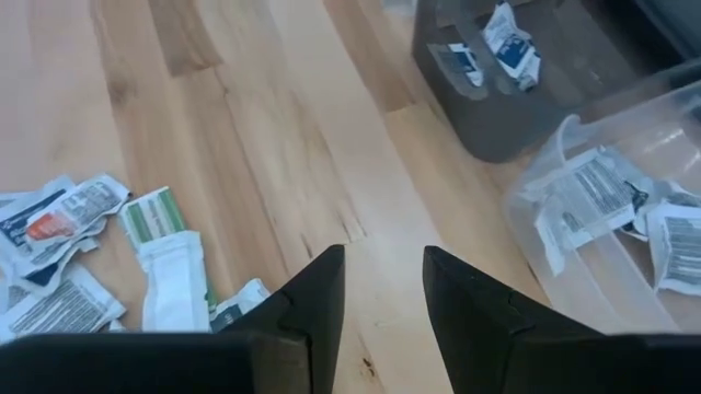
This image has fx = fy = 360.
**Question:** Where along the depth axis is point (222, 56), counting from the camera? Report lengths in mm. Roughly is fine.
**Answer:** approximately 268mm

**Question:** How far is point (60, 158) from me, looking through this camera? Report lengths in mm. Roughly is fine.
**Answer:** approximately 234mm

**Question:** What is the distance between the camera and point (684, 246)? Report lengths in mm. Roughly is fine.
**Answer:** approximately 215mm

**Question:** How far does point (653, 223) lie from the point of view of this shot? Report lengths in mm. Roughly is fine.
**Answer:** approximately 218mm

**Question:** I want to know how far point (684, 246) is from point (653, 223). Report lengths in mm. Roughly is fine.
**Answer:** approximately 21mm

